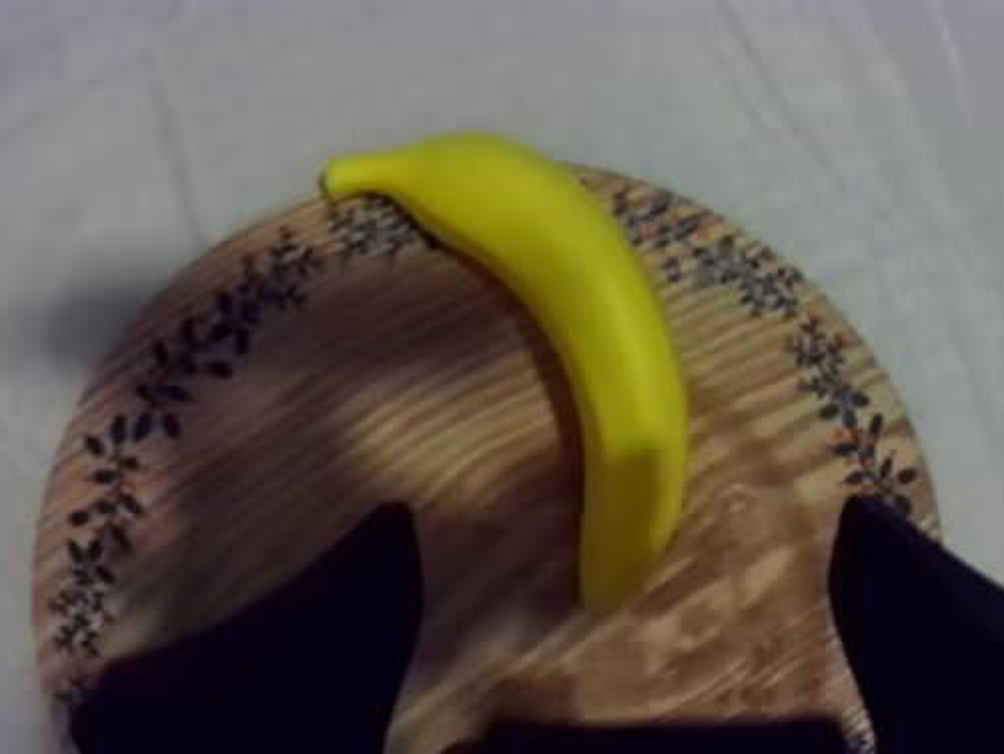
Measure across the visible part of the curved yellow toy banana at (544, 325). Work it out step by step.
Physical size ≈ 13.6 cm
Edges: (426, 140), (674, 528)
Apparent size = √((674 − 426)² + (528 − 140)²) = 460 px
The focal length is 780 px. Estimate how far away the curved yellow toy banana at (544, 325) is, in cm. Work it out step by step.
Depth = focal length × physical size / apparent size = 780 × 13.6 / 460 = 23.1 cm
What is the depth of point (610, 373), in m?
0.22
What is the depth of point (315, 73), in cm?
23.7
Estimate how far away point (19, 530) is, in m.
0.20
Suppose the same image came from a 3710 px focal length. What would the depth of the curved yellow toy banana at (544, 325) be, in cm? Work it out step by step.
Depth = focal length × physical size / apparent size = 3710 × 13.6 / 460 = 109.7 cm
